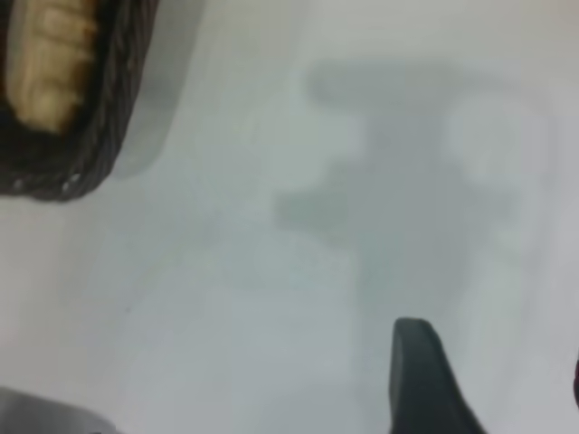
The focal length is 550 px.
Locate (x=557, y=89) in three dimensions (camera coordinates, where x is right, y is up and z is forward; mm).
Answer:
(174, 84, 355)

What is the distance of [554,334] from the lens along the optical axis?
0.390 metres

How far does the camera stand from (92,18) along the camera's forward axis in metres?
0.289

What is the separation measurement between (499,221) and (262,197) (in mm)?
160

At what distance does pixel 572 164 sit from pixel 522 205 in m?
0.041

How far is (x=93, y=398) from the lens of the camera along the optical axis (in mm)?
398

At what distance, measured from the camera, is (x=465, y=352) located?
1.286ft

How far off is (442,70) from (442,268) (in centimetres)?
13.2

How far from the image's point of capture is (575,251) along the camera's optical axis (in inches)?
14.86

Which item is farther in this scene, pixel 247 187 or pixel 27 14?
pixel 247 187

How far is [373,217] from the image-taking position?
0.372 meters

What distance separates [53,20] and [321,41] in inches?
6.13

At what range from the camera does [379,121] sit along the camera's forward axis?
35.9cm

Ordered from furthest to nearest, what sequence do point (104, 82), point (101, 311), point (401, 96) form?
point (101, 311)
point (401, 96)
point (104, 82)

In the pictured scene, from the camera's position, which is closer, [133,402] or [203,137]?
[203,137]

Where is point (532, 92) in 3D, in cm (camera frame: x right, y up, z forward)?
(15.8, 8.3, 35.5)

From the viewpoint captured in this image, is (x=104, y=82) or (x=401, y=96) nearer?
(x=104, y=82)

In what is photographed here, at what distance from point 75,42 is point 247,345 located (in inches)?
8.82

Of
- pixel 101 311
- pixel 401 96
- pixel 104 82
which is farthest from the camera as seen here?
pixel 101 311

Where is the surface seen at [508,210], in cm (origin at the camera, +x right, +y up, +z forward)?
(15.0, 0.8, 37.1)

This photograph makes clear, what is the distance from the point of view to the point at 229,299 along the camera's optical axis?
1.258 ft

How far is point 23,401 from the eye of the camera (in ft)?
1.305

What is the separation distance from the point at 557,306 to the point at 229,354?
0.232 meters
